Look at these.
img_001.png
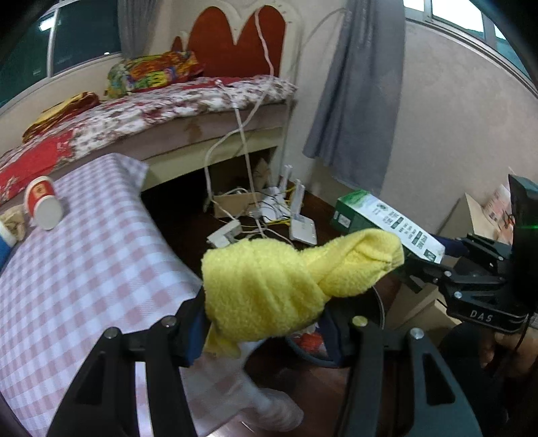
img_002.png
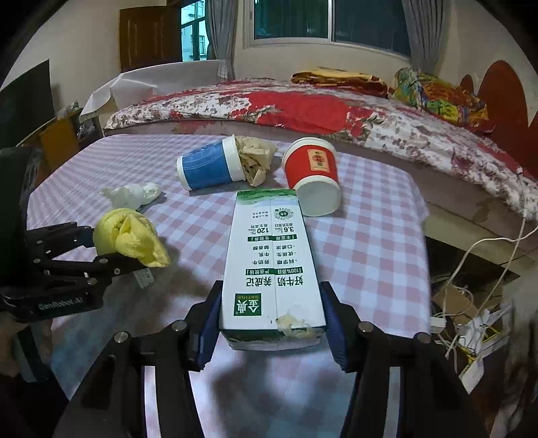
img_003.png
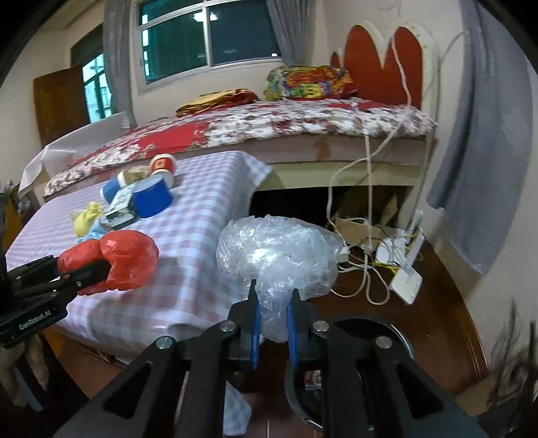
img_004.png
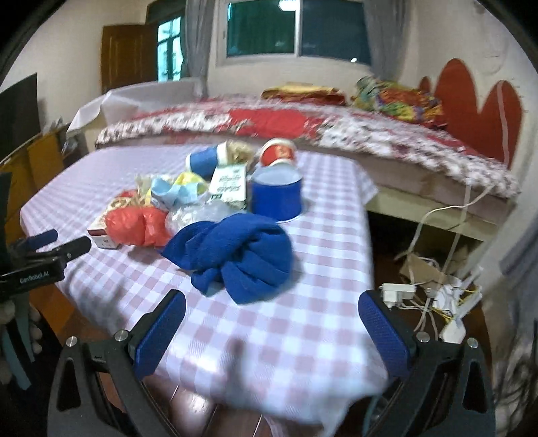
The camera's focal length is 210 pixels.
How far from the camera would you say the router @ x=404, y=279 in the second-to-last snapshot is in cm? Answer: The router @ x=404, y=279 in the second-to-last snapshot sits about 61.2 cm away.
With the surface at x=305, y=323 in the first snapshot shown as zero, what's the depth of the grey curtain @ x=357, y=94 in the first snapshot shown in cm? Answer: About 34.9 cm further away.
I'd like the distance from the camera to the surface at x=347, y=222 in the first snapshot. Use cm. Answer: The surface at x=347, y=222 in the first snapshot sits about 20.4 cm away.
